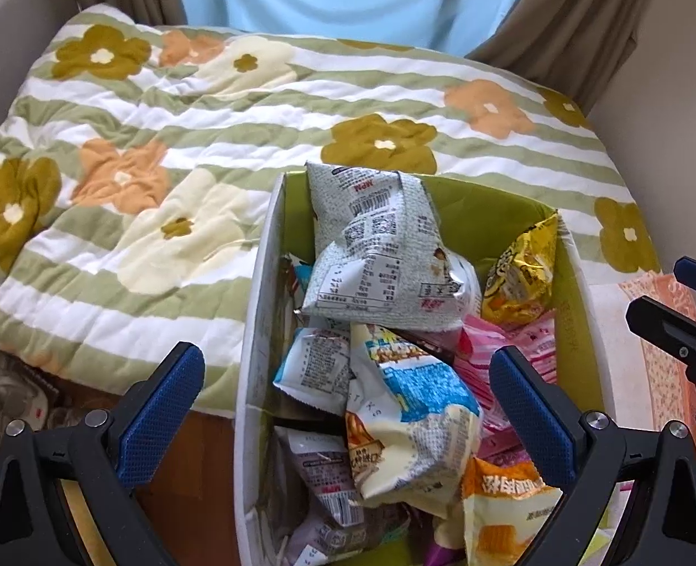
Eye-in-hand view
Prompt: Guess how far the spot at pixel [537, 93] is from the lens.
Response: around 38.5 inches

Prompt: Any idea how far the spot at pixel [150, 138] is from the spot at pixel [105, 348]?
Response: around 19.9 inches

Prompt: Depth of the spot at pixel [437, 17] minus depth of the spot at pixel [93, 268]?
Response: around 17.5 inches

